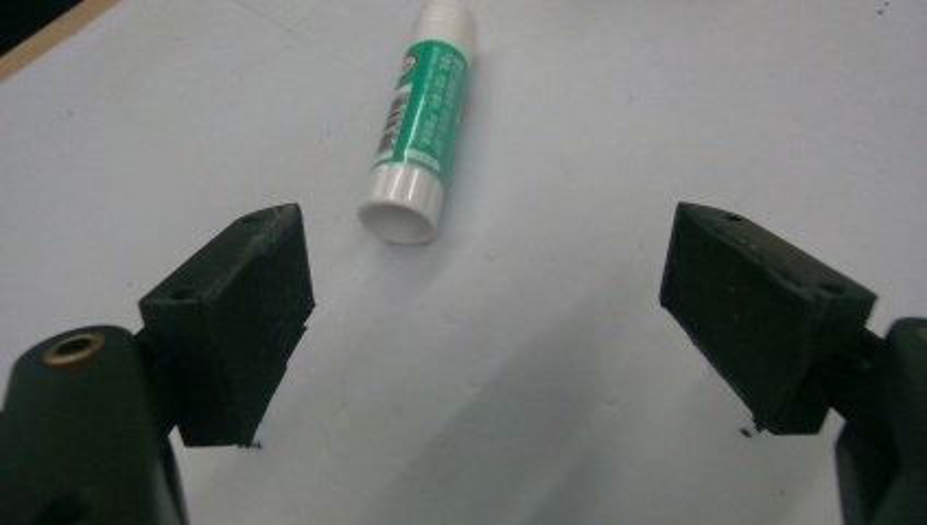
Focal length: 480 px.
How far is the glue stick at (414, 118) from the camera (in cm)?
16.0
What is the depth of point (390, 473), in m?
0.126
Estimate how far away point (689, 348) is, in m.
0.124
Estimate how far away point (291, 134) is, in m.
0.203
